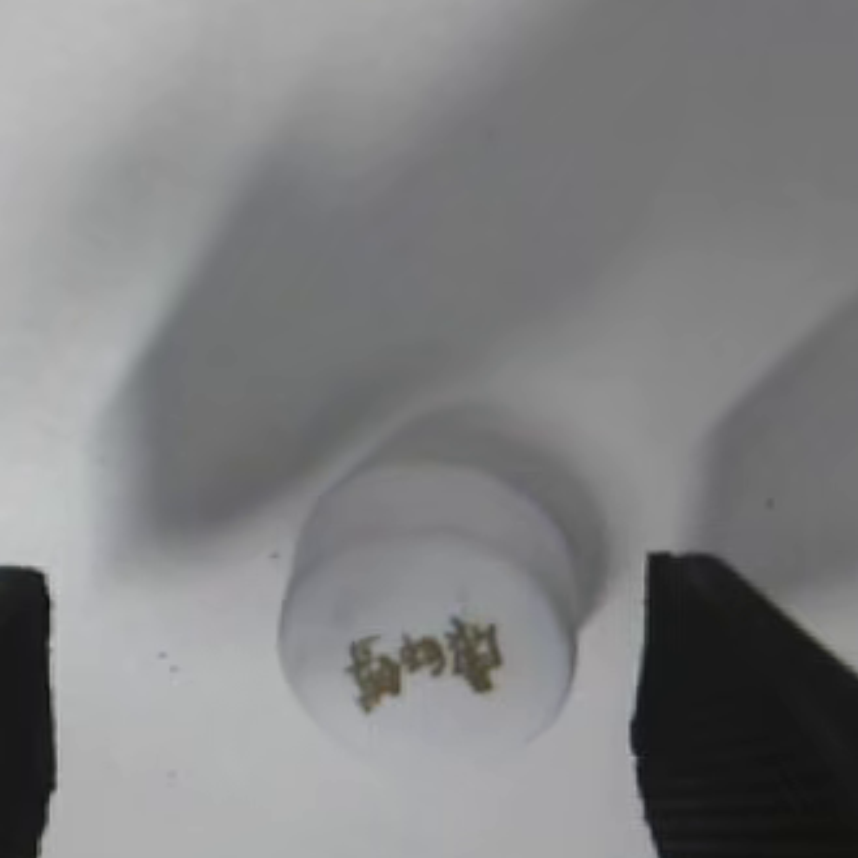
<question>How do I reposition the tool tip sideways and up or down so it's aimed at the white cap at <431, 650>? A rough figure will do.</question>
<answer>1 cm to the right / 1 cm up.</answer>
